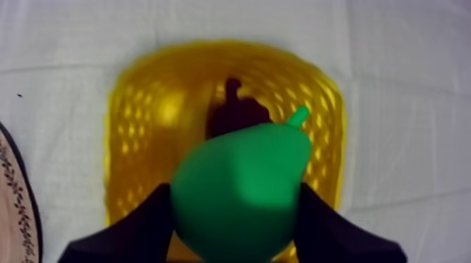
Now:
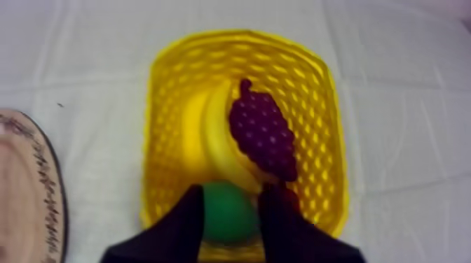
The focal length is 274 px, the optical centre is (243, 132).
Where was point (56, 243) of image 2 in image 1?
[31, 246]
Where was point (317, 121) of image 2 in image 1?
[314, 152]
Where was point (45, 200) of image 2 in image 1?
[15, 204]
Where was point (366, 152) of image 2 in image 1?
[361, 166]
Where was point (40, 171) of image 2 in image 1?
[7, 175]
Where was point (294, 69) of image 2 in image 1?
[299, 84]
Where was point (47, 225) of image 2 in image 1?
[21, 229]
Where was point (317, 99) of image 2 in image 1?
[319, 125]
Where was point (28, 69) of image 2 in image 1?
out of view
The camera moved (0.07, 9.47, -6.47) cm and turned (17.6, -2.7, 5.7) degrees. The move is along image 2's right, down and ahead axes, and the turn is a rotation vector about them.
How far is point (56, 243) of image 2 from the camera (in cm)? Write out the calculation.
Same point in image 1: (31, 246)
Lens distortion: too large to triangulate
Estimated depth ≈ 25.4 cm
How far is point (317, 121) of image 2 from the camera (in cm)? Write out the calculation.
Same point in image 1: (314, 152)
Lens distortion: small
Without the rotation = (314, 152) rotated by (-17.6, 2.7, -5.7) degrees = (340, 233)
Shift in y = 233 - 121 = 112 px
Pixels from centre = 233 - 132 = 101 px
Depth = (focal length · move down - pixels from centre · move ahead) / shift = (274 · 9.47 - 101 · (-6.47)) / 112 = (2594.78 - (-653.47)) / 112 = 3248.25 / 112 = 29.0 cm
